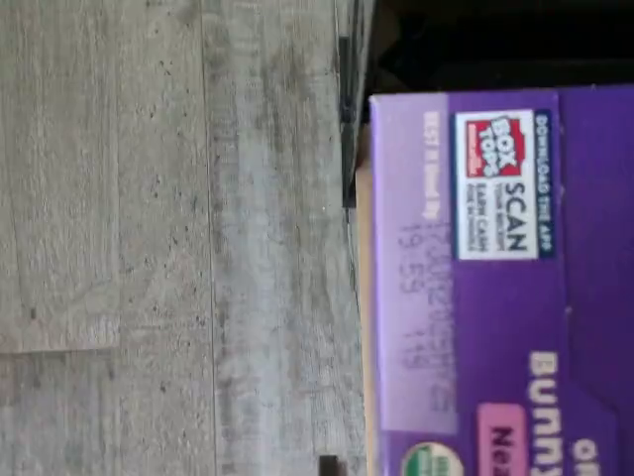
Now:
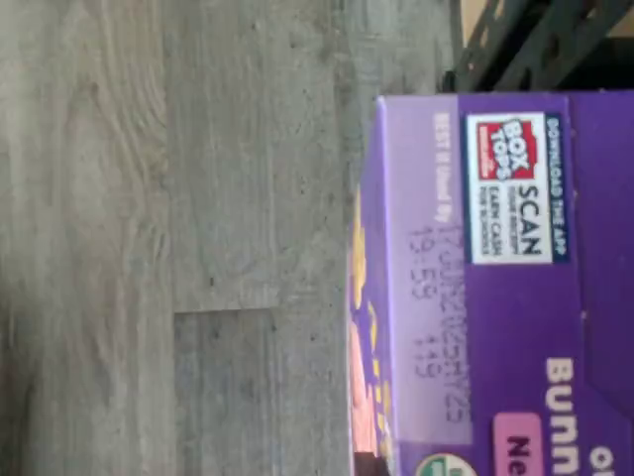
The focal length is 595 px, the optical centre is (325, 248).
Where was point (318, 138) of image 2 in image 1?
[179, 124]
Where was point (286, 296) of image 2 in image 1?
[130, 331]
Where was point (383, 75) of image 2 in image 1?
[265, 44]
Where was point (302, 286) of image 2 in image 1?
[152, 318]
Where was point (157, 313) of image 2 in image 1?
out of view
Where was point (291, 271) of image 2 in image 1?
[138, 298]
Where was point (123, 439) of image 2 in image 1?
out of view
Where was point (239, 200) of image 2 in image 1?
[72, 205]
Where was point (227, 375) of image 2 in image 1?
[49, 437]
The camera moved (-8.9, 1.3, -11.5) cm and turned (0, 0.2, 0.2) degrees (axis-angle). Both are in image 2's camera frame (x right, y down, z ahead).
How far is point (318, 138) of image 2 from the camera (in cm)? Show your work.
Match in image 1: (179, 124)
Lens distortion: small
With the camera's turn undone = (179, 124) rotated by (0, -0.2, -0.2) degrees = (176, 124)
Shift in x = 176 − 318 = -142 px
Pixels from centre = 176 − 325 = -149 px
Depth = (focal length × move right − pixels from centre × move ahead) ÷ shift = (595 × (-8.9) − (-149) × (-11.5)) ÷ (-142) = (-5295.5 − 1713.5) ÷ (-142) = -7009 ÷ (-142) = 49.4 cm
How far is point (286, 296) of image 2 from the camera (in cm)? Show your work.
Match in image 1: (130, 331)
Lens distortion: small
With the camera's turn undone = (130, 331) rotated by (0, -0.2, -0.2) degrees = (128, 332)
Shift in x = 128 − 286 = -158 px
Pixels from centre = 128 − 325 = -197 px
Depth = (focal length × move right − pixels from centre × move ahead) ÷ shift = (595 × (-8.9) − (-197) × (-11.5)) ÷ (-158) = (-5295.5 − 2265.5) ÷ (-158) = -7561 ÷ (-158) = 47.9 cm
